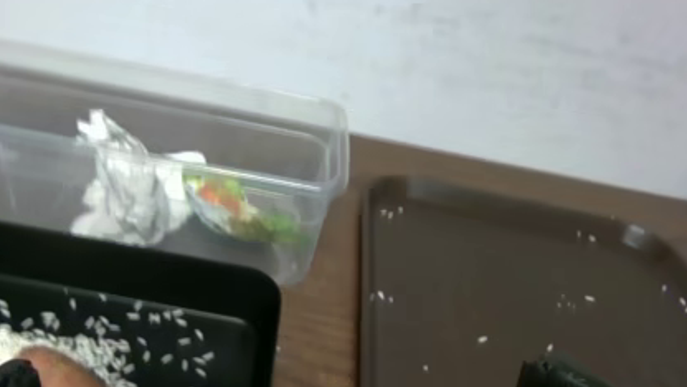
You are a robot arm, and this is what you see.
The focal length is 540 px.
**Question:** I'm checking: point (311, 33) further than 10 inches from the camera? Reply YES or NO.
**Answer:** YES.

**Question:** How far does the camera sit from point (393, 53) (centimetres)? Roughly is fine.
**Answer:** 57 centimetres.

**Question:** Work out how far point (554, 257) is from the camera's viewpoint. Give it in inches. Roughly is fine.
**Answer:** 20 inches.

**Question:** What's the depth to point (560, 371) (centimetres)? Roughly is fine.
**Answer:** 9 centimetres.

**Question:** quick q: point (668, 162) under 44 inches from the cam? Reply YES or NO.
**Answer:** YES.

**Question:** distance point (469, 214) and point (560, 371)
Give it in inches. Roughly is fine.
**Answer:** 18 inches.

